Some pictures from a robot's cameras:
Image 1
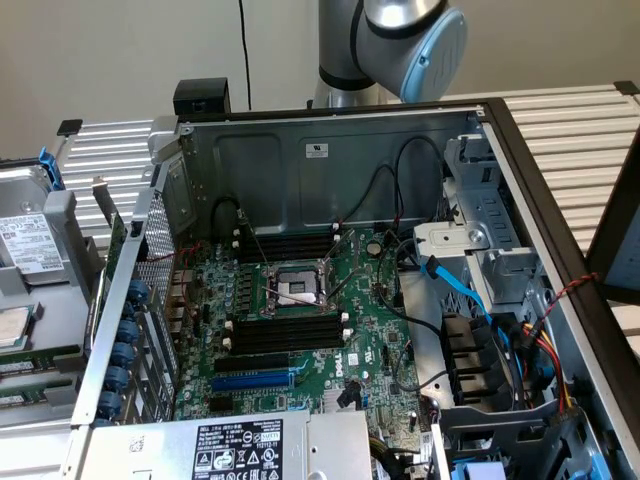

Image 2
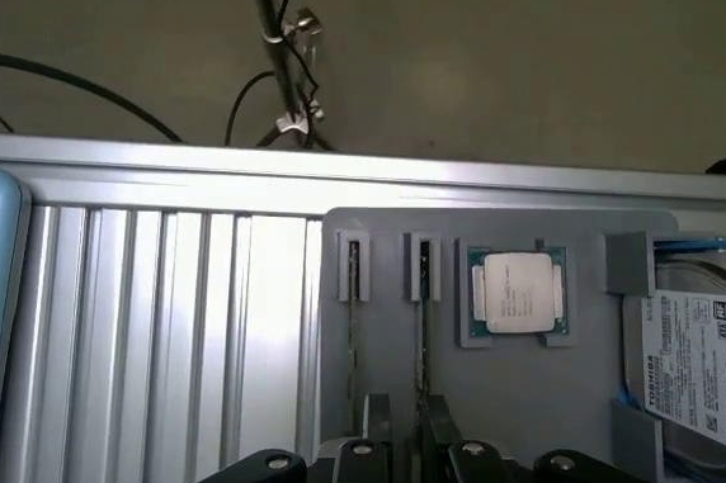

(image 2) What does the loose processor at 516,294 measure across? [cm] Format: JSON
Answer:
{"value_cm": 5.0}
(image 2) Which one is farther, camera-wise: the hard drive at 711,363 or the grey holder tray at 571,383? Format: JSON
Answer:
{"value": "grey holder tray"}
